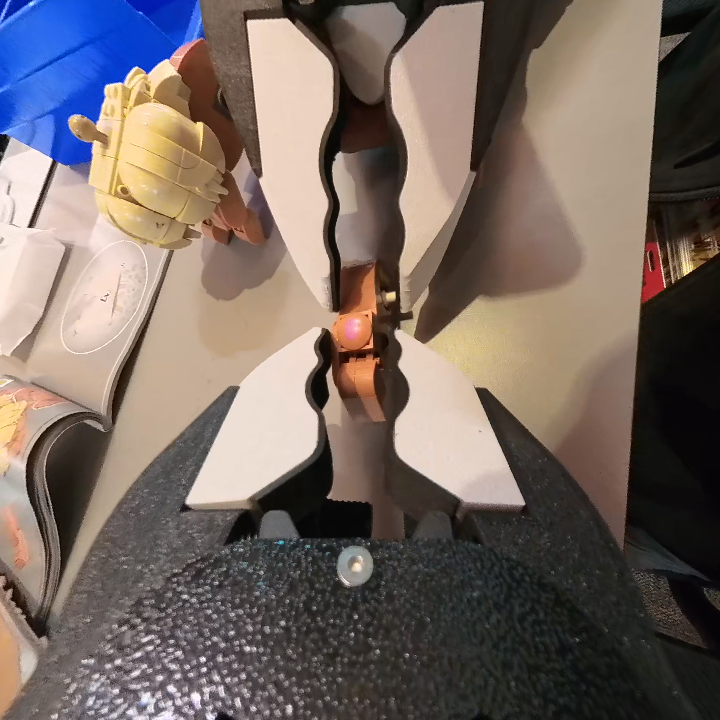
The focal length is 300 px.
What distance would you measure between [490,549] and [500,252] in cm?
13.8

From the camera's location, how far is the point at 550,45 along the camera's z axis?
6.35 inches

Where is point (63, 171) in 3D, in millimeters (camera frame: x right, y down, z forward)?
(-354, -225, 361)

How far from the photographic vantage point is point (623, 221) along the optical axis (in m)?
0.132

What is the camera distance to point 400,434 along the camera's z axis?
0.077m

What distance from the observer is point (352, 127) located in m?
0.128

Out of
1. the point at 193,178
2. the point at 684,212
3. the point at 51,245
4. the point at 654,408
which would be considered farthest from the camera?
the point at 51,245

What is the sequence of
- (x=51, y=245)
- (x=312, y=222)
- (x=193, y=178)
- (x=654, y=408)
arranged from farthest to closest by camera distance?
(x=51, y=245)
(x=654, y=408)
(x=193, y=178)
(x=312, y=222)

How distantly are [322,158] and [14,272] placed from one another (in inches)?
13.93

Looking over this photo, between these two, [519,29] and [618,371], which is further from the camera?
[618,371]

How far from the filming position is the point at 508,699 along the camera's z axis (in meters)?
0.037

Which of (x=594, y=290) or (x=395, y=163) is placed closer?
(x=594, y=290)

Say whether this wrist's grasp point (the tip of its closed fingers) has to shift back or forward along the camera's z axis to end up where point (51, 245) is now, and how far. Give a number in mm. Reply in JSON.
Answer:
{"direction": "forward", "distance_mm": 156}

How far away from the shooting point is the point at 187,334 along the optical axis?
221 millimetres

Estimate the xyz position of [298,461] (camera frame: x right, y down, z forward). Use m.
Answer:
(-0.014, 0.023, 0.070)

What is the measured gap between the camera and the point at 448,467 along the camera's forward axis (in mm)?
69

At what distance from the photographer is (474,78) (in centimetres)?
9.1

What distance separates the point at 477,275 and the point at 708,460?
171 mm

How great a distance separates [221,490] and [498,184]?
7.14 inches

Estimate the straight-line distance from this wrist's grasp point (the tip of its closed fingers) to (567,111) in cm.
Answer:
15.4

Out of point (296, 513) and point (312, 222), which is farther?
point (312, 222)

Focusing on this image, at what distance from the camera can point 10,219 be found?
0.376m

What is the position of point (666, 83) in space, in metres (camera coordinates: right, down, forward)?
(0.183, -0.166, 0.181)

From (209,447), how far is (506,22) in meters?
0.140

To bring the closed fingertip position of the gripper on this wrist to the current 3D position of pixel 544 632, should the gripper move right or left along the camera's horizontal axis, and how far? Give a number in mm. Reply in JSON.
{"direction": "right", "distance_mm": 27}

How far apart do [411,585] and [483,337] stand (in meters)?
0.119

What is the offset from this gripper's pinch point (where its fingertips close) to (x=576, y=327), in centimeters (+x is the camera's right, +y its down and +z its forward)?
(9.4, -0.3, -1.2)
